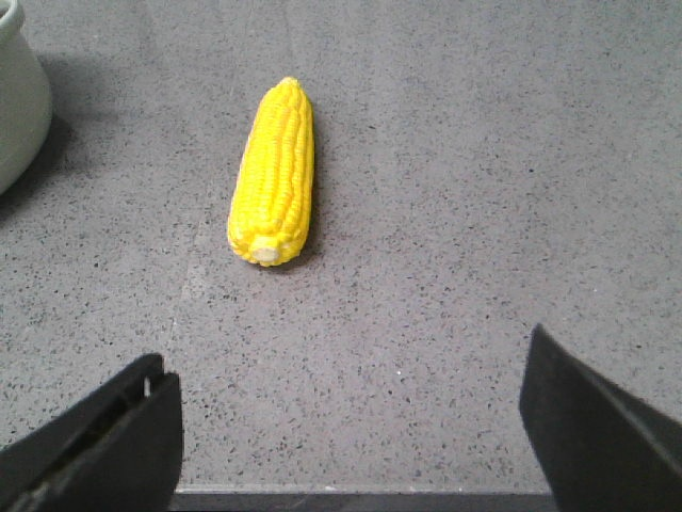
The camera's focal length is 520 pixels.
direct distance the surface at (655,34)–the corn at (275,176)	0.399m
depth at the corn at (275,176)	0.330m
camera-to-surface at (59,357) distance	0.307m
